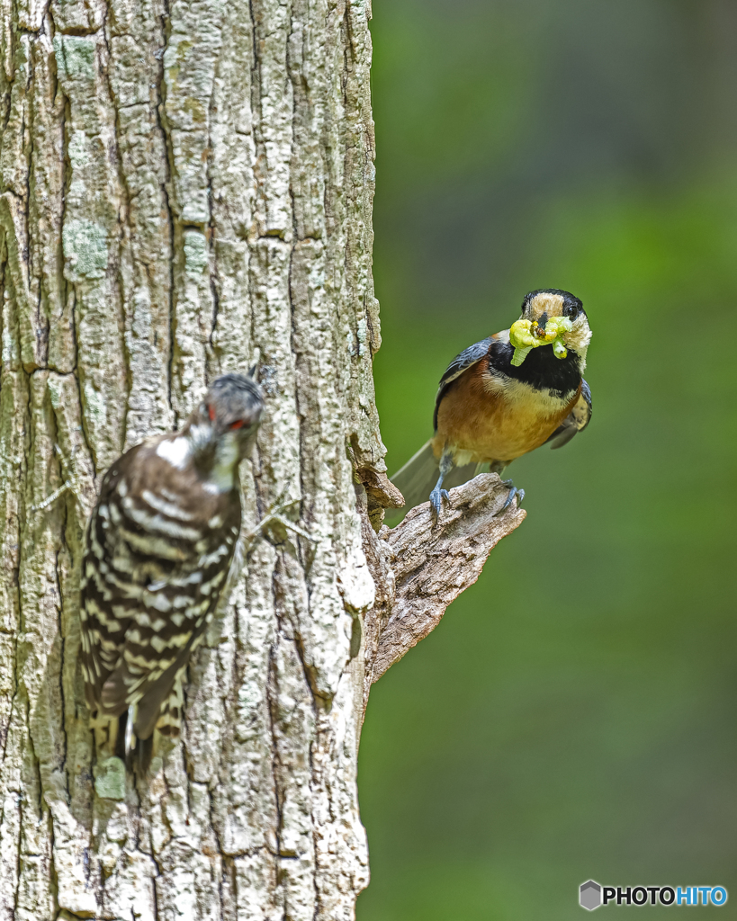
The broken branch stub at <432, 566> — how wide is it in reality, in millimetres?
~35 millimetres
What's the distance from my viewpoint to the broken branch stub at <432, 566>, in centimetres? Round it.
~38 centimetres
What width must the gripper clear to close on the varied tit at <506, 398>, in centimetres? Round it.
~6 centimetres
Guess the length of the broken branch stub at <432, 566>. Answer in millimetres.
~90 millimetres
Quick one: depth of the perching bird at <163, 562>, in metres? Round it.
~0.31 metres
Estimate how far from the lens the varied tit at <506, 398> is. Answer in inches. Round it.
~18 inches
